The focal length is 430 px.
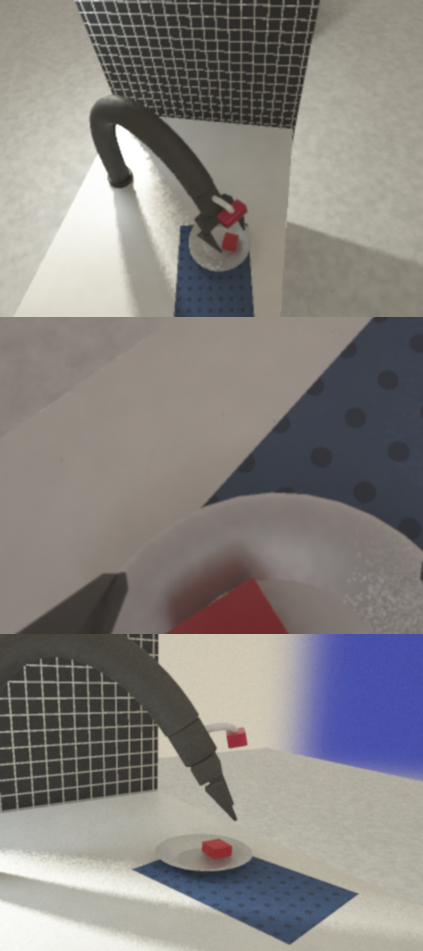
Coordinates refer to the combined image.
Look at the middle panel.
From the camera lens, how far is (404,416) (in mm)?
223

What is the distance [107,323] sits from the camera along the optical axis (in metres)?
1.141

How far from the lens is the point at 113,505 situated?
228 millimetres

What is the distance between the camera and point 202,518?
0.662ft

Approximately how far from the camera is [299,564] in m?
0.204

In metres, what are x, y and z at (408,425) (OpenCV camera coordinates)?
(0.103, -0.026, 0.222)

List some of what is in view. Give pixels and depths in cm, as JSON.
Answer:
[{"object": "plate", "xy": [323, 602], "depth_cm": 20.3}]

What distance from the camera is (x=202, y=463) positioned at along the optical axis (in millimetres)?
228

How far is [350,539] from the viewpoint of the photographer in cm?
19.7

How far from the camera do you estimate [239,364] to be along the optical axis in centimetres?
23.9
